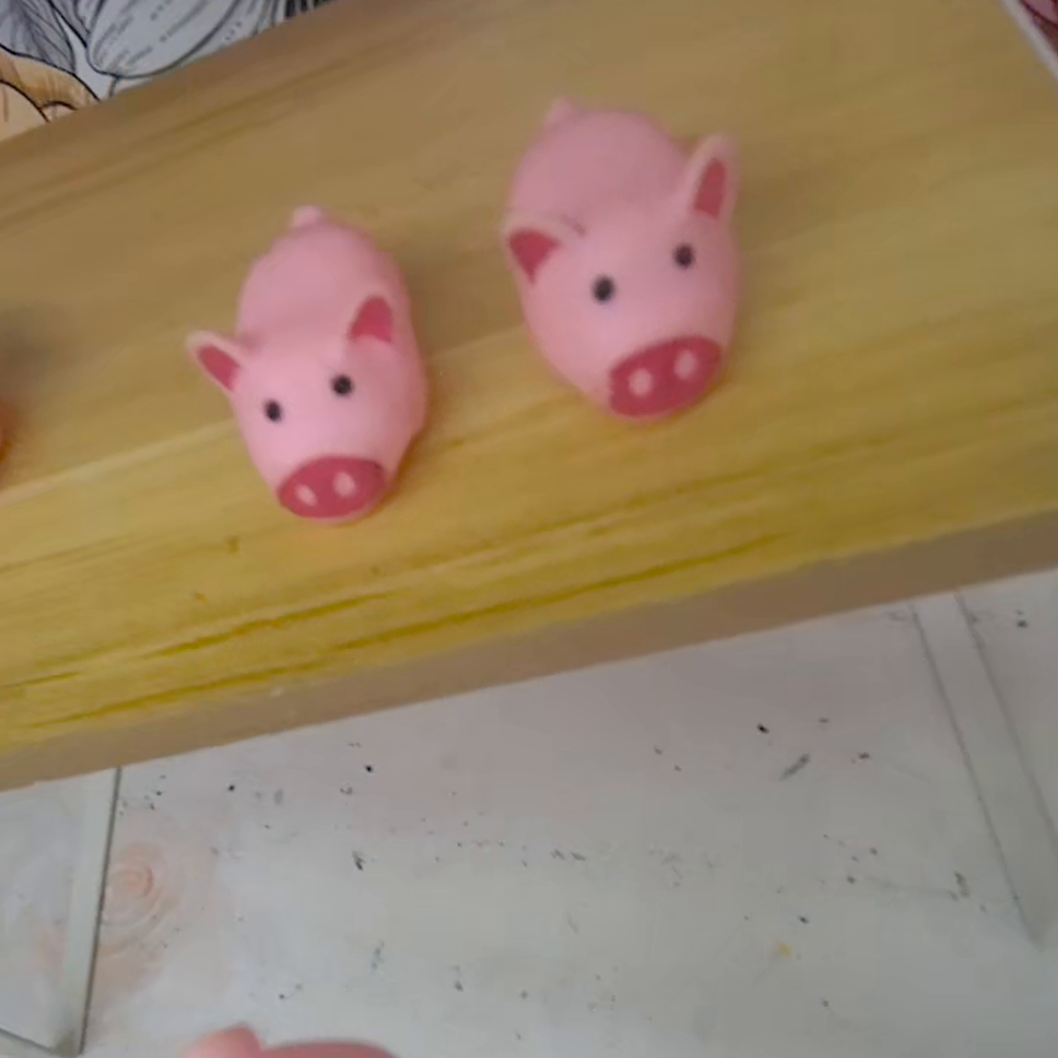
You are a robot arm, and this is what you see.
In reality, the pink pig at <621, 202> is 0.033 metres wide.
